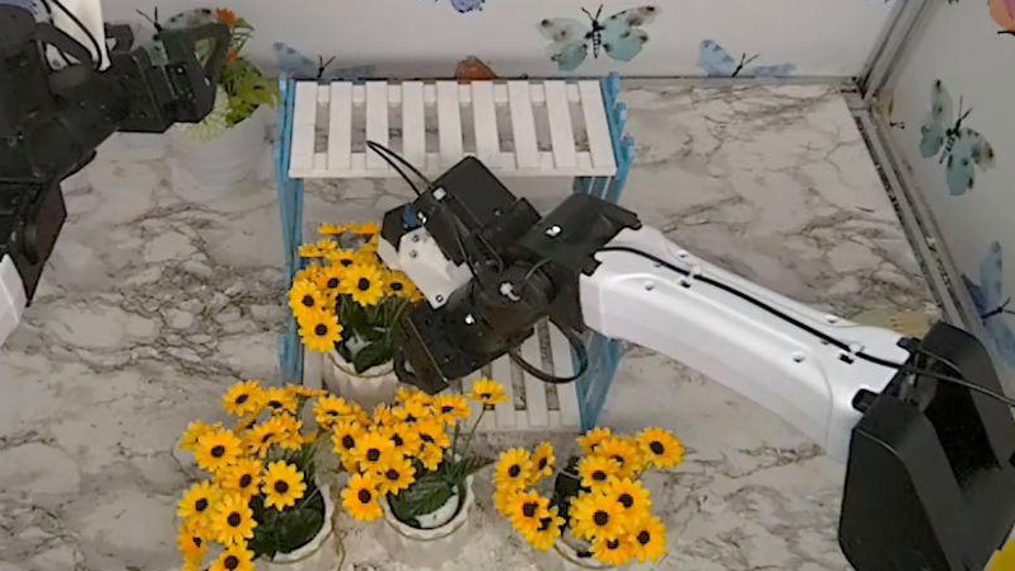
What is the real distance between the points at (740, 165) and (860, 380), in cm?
70.1
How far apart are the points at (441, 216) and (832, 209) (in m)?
0.635
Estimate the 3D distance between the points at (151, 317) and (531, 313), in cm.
52.2
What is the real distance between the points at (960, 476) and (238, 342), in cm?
65.8
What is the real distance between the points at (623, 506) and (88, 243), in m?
0.652
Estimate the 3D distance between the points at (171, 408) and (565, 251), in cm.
50.3
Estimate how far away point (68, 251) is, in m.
1.079
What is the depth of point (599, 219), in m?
0.628
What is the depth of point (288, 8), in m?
1.190
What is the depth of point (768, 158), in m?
1.162
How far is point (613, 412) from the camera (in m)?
0.949
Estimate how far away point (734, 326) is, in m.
0.538
